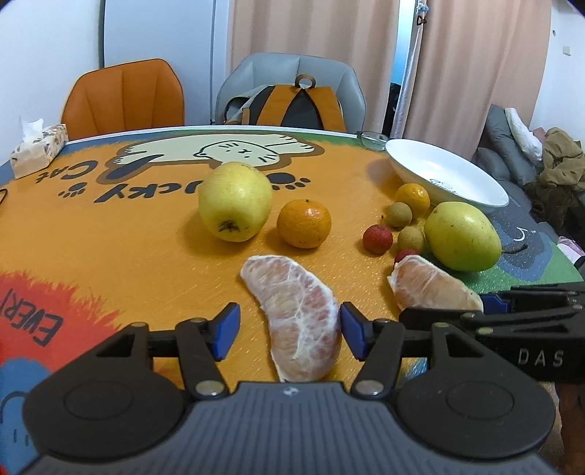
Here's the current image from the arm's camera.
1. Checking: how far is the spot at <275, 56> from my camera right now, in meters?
0.775
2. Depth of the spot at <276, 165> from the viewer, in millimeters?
353
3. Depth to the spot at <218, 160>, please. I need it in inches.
13.9
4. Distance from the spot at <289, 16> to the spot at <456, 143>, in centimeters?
141.8
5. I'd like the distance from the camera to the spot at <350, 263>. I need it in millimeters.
219
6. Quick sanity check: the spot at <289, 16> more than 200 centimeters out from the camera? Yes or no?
no
